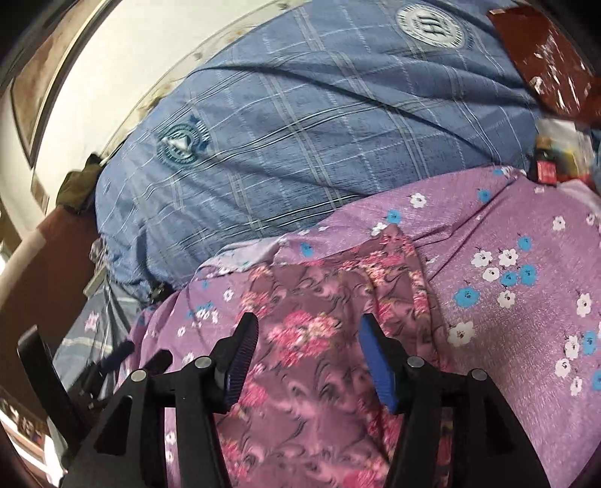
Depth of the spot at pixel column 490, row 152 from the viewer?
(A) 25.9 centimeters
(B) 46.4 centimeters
(A) 25.9 centimeters
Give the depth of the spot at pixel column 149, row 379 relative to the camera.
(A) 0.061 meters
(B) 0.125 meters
(A) 0.061 meters
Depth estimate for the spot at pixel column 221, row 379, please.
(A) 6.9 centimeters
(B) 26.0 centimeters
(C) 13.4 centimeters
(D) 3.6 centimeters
(A) 6.9 centimeters
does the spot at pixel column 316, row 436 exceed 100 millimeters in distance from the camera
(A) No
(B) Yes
(B) Yes
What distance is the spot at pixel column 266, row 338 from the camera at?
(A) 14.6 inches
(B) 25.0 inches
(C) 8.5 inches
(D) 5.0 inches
(C) 8.5 inches
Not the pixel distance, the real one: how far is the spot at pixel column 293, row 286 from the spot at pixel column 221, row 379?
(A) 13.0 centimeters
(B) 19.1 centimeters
(B) 19.1 centimeters
